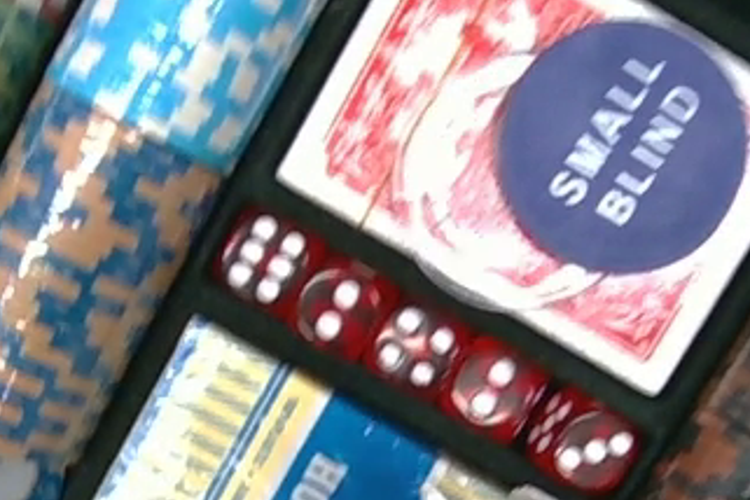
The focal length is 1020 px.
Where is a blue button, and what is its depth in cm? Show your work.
Location: (620, 148)
Edges: (623, 19), (623, 274)
Size in the image = 274 - 19 = 255 px
True size: about 4.8 cm
Depth = focal length * true size / size in the image = 1020 * 4.8 / 255 = 19.2 cm
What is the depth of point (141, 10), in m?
0.179
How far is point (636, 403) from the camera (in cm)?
21.1
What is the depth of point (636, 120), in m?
0.192
